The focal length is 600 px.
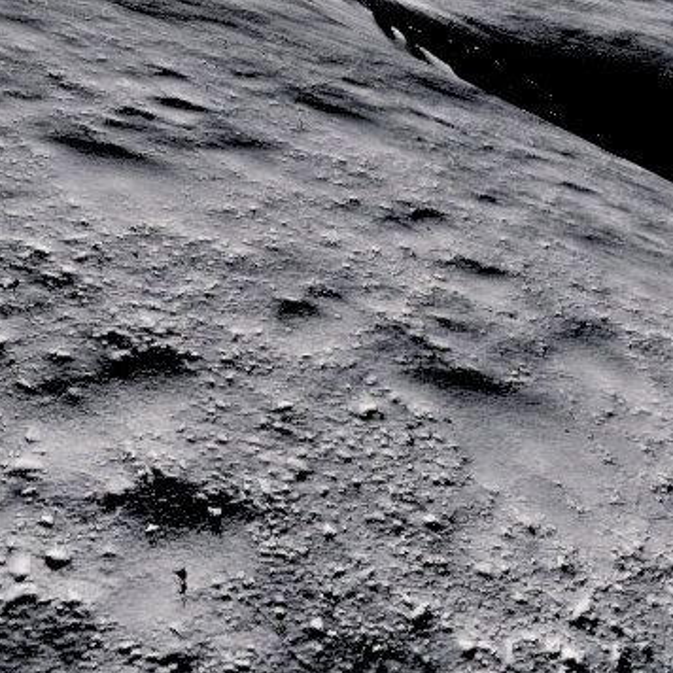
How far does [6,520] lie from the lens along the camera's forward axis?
265 centimetres

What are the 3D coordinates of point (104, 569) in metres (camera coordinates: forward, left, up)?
(2.63, 1.03, -1.04)

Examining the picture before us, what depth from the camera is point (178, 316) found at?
4137 millimetres

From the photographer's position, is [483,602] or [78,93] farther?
[78,93]

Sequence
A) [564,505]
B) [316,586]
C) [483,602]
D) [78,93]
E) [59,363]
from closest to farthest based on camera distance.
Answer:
[316,586]
[483,602]
[59,363]
[564,505]
[78,93]

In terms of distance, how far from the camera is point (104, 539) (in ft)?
8.97

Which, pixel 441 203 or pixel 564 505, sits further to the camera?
pixel 441 203

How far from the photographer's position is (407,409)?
13.5ft

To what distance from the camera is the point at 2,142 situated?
17.4 ft

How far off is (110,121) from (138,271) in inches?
110

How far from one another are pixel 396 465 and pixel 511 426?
1.08 metres

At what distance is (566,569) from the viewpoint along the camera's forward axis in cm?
346

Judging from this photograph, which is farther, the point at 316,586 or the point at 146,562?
the point at 316,586

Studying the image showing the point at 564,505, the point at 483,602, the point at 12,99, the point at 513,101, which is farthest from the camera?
the point at 513,101

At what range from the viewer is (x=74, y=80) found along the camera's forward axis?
273 inches

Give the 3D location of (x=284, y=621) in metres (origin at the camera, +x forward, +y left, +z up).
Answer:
(2.72, 0.24, -1.28)

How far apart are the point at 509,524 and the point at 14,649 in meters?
2.60

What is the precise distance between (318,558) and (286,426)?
2.86 ft

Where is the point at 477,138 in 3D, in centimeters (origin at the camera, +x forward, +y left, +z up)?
(984, -222, 317)

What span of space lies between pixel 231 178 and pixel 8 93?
2.57m

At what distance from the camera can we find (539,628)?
311 centimetres

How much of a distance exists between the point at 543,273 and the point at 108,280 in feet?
14.6

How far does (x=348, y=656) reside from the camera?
2686 mm
